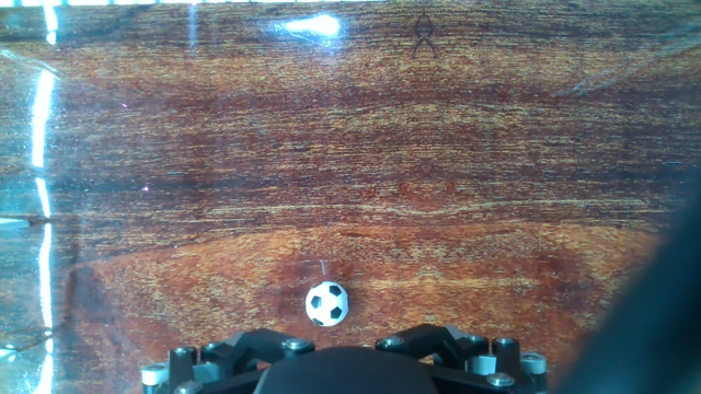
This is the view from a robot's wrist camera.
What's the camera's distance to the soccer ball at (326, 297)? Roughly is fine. approximately 39 centimetres
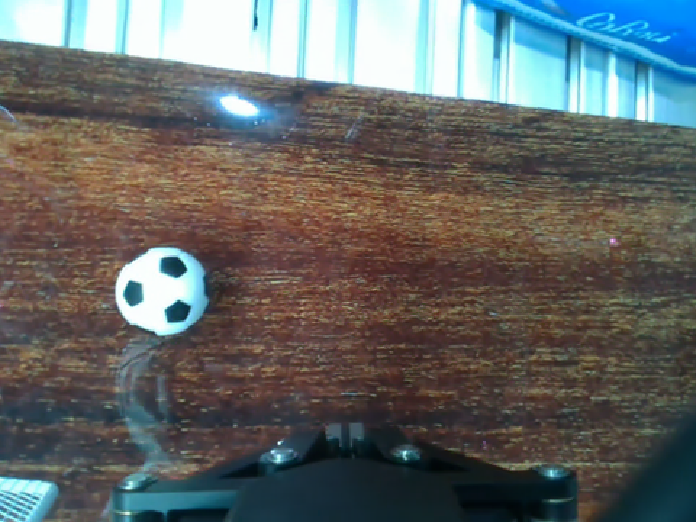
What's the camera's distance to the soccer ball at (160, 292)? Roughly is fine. approximately 25 centimetres
